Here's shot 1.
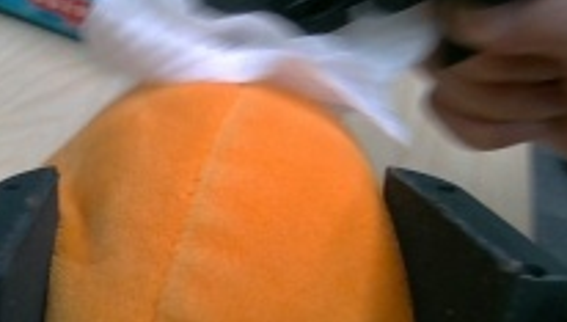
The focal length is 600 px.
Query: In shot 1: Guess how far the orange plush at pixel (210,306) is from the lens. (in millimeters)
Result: 77 mm
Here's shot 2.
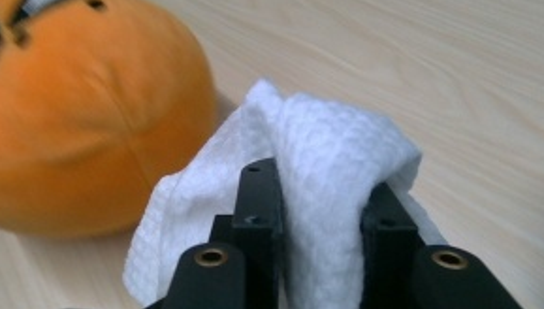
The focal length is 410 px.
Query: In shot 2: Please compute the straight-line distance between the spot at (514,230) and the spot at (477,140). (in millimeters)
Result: 51 mm
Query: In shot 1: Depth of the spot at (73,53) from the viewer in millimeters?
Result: 340 mm
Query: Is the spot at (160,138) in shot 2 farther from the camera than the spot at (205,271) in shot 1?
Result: yes
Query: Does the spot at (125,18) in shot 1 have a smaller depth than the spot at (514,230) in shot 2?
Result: yes
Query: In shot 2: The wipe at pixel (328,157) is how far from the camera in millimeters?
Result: 85 mm
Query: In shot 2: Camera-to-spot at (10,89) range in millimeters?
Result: 124 mm
